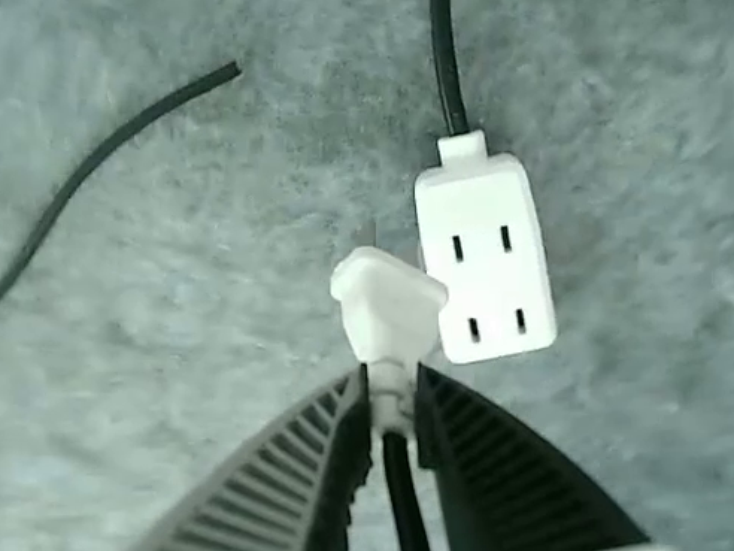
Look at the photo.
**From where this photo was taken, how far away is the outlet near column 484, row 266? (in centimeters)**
The outlet near column 484, row 266 sits about 16.8 cm away.

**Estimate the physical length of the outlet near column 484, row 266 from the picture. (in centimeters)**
I make the outlet near column 484, row 266 about 5.7 cm.

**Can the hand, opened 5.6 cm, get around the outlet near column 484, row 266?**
Yes.

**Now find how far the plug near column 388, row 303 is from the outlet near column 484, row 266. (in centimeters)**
About 3.8 cm, straight-line.

